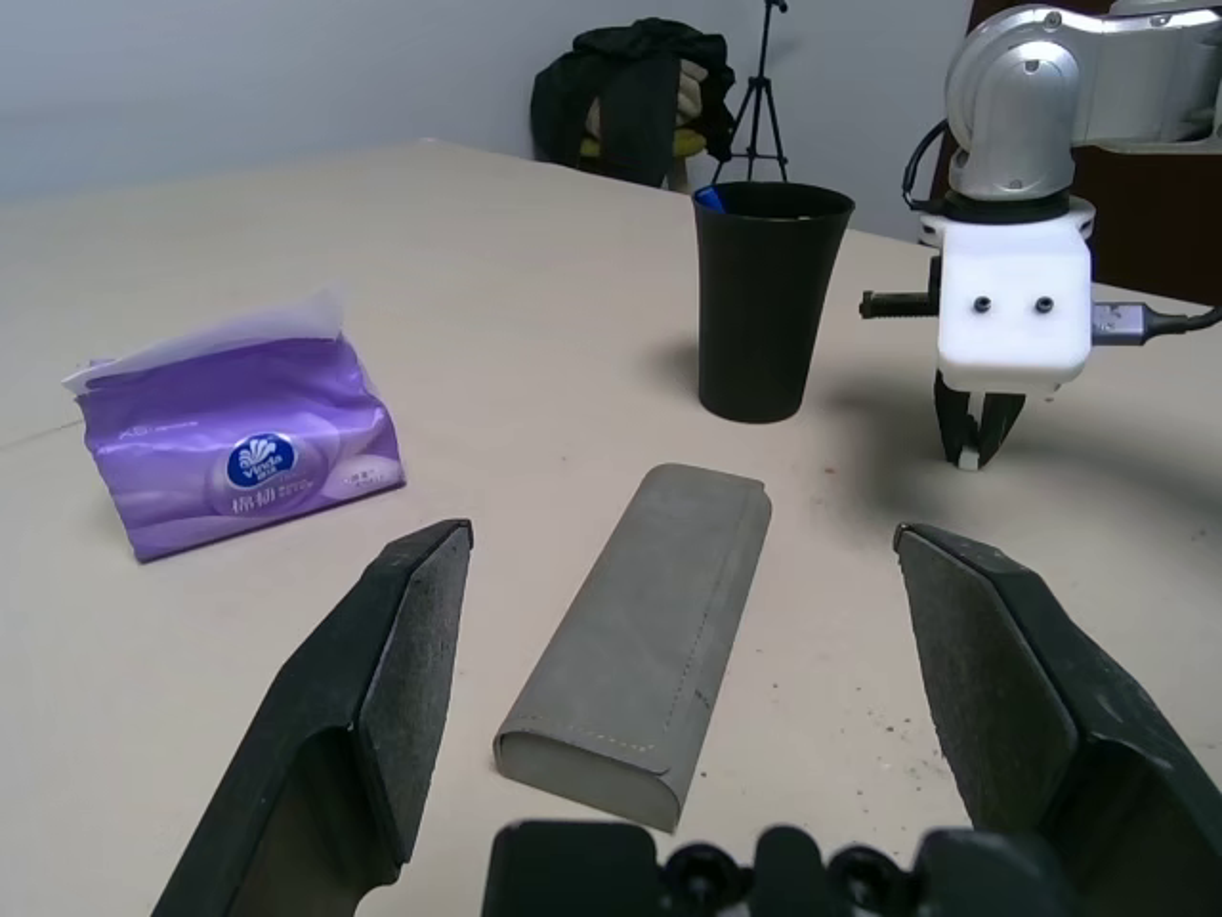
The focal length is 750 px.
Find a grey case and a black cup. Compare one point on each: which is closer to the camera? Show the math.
Grey case: at (604, 730), depth ≈ 21.8 cm
Black cup: at (770, 247), depth ≈ 35.5 cm
Comparison: 21.8 < 35.5
Answer: grey case
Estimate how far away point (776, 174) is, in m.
2.285
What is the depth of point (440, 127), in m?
1.600
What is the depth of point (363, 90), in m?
1.443
